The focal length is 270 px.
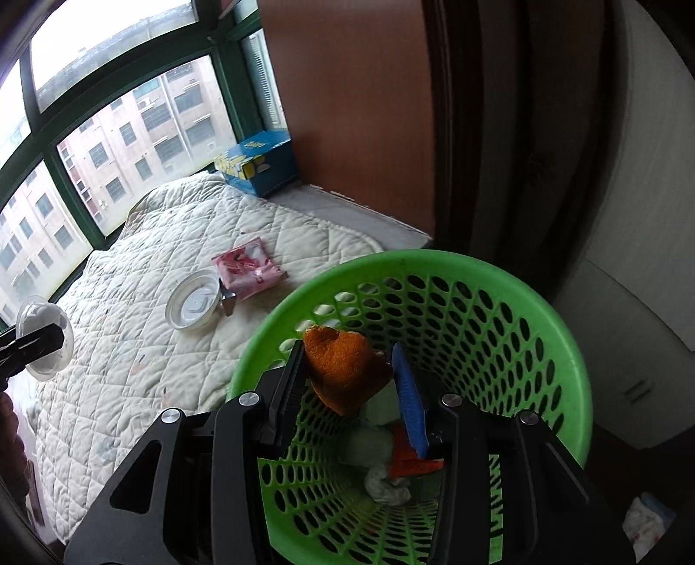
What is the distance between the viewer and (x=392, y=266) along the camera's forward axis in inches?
9.45

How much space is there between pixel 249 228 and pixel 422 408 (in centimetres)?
40.8

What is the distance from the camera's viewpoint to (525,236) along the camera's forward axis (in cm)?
52.6

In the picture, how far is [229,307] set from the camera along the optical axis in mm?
268

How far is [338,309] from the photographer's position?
9.93 inches

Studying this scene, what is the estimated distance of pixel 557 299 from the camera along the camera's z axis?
0.44 m

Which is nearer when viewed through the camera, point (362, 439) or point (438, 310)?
point (438, 310)

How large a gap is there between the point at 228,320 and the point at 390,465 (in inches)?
10.28

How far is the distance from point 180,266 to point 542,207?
711 mm

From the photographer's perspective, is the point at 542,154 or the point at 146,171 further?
the point at 146,171

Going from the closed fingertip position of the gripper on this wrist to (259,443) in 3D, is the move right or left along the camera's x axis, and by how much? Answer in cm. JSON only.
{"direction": "left", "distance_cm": 2.7}

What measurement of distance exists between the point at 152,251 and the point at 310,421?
1.567 ft

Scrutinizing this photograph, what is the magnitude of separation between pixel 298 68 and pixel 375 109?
15.4cm

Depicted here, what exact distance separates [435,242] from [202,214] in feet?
1.55

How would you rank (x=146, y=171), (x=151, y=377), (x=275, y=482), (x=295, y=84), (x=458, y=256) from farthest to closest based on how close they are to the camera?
(x=146, y=171) > (x=295, y=84) > (x=151, y=377) > (x=458, y=256) > (x=275, y=482)

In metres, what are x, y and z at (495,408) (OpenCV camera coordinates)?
(0.167, 0.145, 0.247)

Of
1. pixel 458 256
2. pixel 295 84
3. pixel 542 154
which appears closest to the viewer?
pixel 458 256

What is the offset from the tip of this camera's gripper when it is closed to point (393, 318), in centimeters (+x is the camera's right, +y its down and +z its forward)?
(4.6, 0.3, 15.4)

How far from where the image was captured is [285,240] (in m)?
0.37

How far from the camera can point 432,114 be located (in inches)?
8.38

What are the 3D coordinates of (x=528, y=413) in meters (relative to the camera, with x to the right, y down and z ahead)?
(0.057, 0.043, 0.064)

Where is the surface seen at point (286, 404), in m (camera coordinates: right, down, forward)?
(-0.020, 0.039, 0.078)

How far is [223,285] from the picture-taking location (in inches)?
11.56

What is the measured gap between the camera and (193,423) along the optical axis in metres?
0.07

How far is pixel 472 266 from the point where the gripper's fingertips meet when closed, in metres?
0.14

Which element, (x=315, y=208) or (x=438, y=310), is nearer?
(x=438, y=310)

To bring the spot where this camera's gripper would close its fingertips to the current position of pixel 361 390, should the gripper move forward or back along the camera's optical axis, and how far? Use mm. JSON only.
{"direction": "back", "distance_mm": 27}
